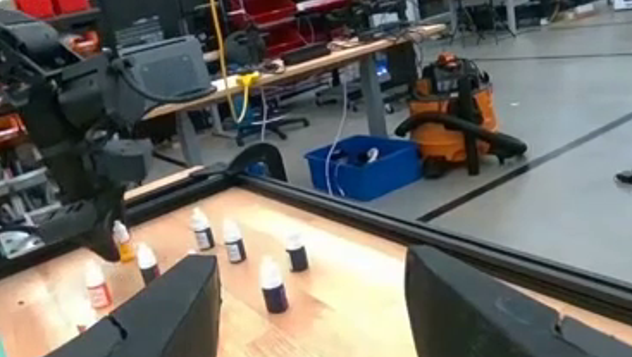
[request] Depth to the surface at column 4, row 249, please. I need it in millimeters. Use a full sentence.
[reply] The z-distance from the camera to the surface at column 4, row 249 is 679 mm.
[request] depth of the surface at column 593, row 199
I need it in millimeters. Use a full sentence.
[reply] Looking through the camera, the surface at column 593, row 199 is about 2454 mm away.
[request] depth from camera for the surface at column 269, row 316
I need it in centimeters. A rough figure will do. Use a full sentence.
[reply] Measured from the camera, the surface at column 269, row 316 is 47 cm away.
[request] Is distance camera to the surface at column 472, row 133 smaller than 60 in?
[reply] No.
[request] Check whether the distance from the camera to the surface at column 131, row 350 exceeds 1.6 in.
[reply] Yes.
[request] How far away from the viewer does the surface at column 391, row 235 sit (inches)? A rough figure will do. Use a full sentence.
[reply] In this image, the depth of the surface at column 391, row 235 is roughly 22 in.
